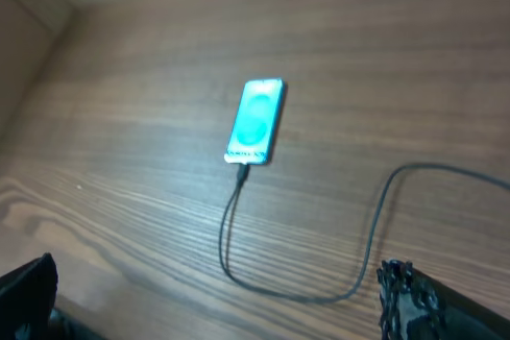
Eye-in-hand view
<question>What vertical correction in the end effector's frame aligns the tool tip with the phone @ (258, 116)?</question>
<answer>Down: 10 cm.</answer>
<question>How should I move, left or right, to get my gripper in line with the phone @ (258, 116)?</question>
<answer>Right.</answer>
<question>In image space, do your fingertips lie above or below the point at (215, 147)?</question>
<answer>Below.</answer>
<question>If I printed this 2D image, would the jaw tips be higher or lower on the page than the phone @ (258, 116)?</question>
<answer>Lower.</answer>
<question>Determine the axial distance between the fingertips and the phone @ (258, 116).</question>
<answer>43 cm.</answer>
